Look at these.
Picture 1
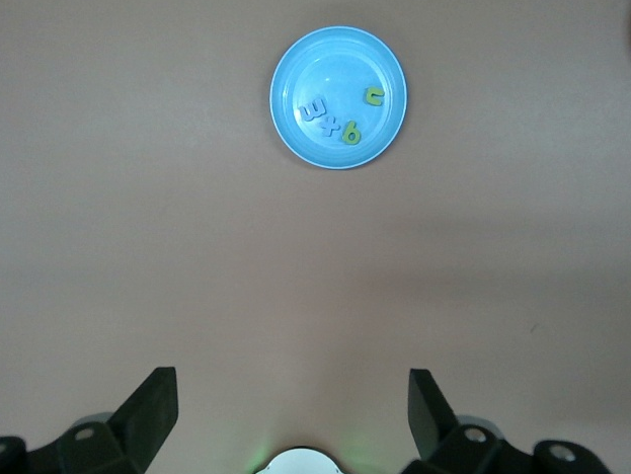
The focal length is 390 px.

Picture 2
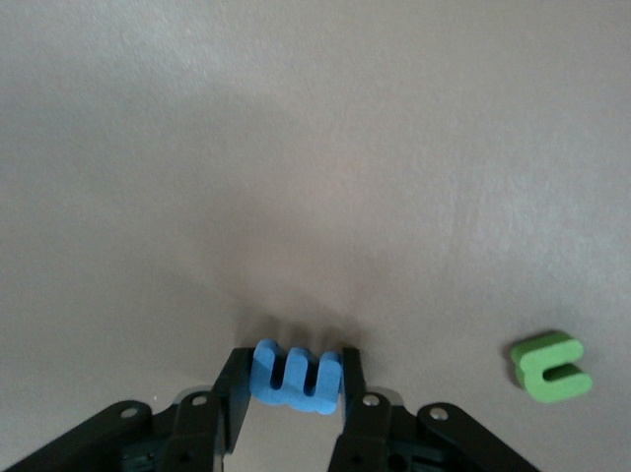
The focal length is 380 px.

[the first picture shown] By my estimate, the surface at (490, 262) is 25.0 inches from the camera.
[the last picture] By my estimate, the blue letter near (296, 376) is 5.7 inches from the camera.
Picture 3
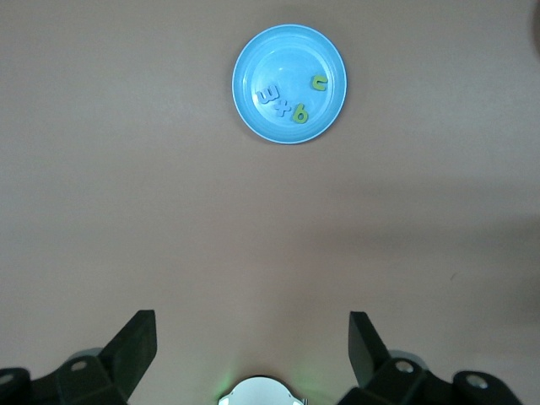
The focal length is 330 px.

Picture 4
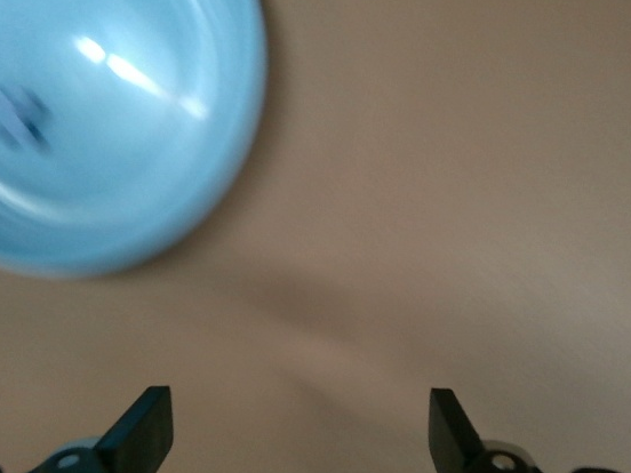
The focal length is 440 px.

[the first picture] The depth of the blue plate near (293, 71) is 22.9 inches.
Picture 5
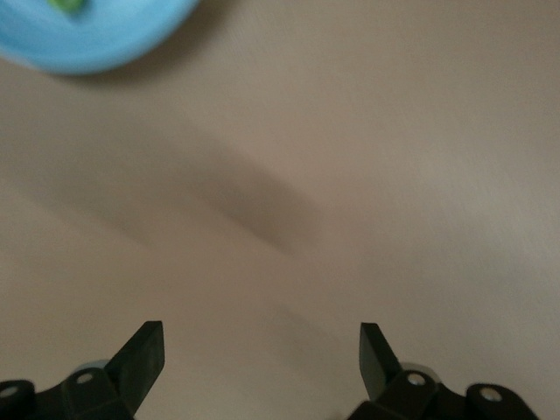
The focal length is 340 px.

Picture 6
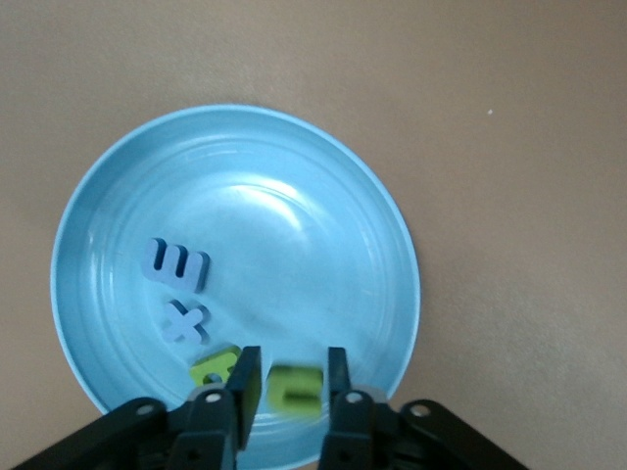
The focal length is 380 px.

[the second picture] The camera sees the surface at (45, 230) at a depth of 5.9 inches.
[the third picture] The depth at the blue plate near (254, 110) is 23.3 inches.
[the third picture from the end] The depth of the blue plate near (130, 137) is 8.7 inches.
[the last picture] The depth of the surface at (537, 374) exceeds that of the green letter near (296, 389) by 2.3 inches.
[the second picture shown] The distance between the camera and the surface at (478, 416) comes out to 6.2 inches.
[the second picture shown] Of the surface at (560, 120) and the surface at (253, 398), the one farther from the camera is the surface at (253, 398).
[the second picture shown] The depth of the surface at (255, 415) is 6.3 inches.
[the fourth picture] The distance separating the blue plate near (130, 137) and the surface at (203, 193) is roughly 2.0 inches.
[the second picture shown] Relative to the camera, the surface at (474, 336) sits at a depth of 5.9 inches.
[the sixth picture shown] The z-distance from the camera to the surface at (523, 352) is 8.5 inches.
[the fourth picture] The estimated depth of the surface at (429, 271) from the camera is 8.8 inches.
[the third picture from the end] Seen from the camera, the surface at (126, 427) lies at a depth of 4.8 inches.
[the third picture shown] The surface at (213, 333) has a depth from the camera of 27.3 inches.
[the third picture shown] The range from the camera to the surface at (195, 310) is 27.0 inches.
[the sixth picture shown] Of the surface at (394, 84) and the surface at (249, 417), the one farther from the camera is the surface at (394, 84).
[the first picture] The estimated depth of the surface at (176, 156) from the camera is 24.4 inches.
